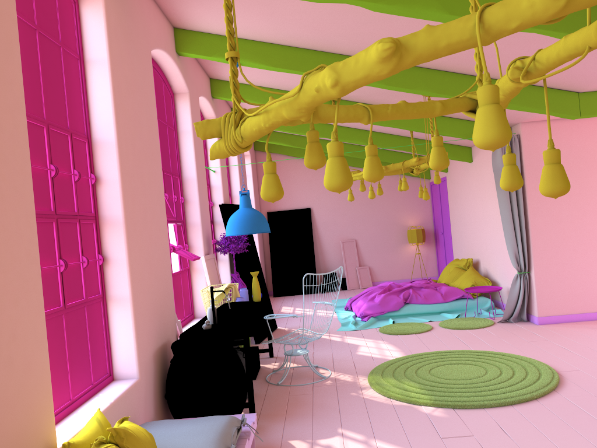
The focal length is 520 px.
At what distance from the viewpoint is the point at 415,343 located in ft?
23.1

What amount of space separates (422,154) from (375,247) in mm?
4142

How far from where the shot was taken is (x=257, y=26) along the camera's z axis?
5.43 m

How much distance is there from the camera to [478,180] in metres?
9.54

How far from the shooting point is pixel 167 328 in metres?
4.64

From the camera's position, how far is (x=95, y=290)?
12.3 feet

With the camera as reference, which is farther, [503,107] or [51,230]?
[51,230]

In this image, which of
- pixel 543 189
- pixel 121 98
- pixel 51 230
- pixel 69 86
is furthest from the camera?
pixel 121 98

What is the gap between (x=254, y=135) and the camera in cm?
218

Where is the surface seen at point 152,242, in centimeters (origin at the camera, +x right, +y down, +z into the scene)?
(-126, 11, 445)

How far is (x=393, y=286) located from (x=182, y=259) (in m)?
5.01

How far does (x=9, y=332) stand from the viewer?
2.32 m

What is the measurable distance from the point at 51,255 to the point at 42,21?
1510 millimetres

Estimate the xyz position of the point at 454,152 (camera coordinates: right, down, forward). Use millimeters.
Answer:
(2957, -1467, 9803)

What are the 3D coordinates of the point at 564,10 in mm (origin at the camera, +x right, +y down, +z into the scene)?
(683, -564, 1330)

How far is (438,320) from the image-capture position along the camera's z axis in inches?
332

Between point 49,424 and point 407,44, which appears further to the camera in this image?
point 49,424

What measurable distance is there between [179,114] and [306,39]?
6.26 ft

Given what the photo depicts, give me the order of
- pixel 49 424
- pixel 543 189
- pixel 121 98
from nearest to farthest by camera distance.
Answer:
pixel 543 189
pixel 49 424
pixel 121 98

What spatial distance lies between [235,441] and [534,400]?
9.15ft

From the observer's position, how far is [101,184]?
3.86 m

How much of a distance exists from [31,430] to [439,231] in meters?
11.6

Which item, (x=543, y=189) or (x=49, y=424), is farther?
(x=49, y=424)
